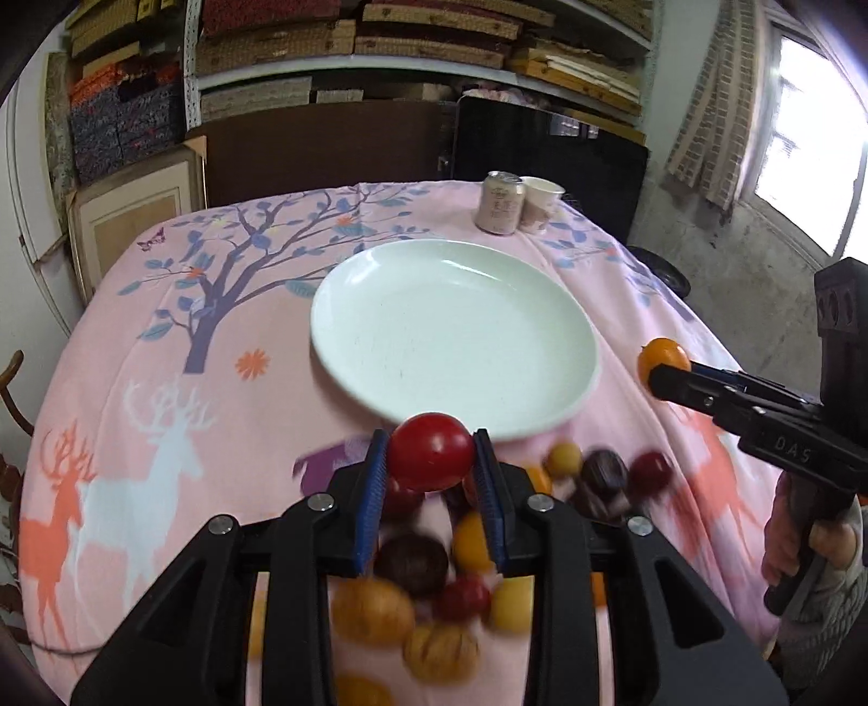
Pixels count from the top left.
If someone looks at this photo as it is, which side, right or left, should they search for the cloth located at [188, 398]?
left
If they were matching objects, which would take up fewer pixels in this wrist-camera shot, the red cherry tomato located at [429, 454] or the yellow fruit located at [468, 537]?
the yellow fruit
